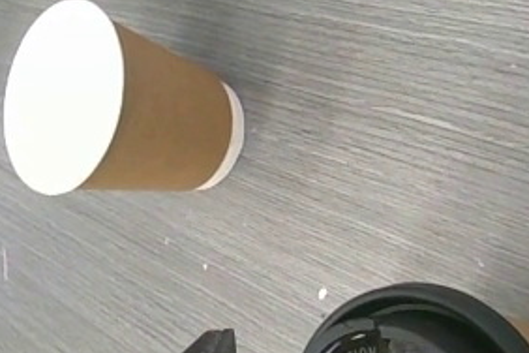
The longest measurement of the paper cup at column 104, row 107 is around 4.3 inches.
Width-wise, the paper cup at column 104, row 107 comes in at 2.8 inches.
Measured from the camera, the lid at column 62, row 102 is 12.9 inches away.
